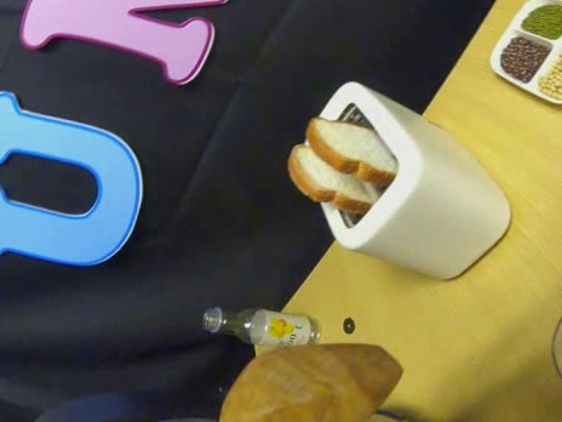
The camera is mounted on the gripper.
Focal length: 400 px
> What is the depth value of the small bottle located at [265, 328], in centimetres? A rough figure will do.
~55 centimetres
> From the viewpoint of this shot, is pixel [45, 251] under 30 centimetres away? (Y/N)
N
> Is the white toaster located at [437, 201] less than 10 centimetres from the camera? (Y/N)
N
> farther from camera: pixel [393, 78] or pixel [326, 382]?
pixel [393, 78]
> distance camera pixel [16, 72]
I need it in centimetres. A rough figure will do.
~47 centimetres
> Find the depth of pixel [480, 330]. I need it in centimetres. A rough figure will do.
~35 centimetres
> What depth does the camera see pixel [417, 371] at, in centimetres? A rough figure will do.
~40 centimetres
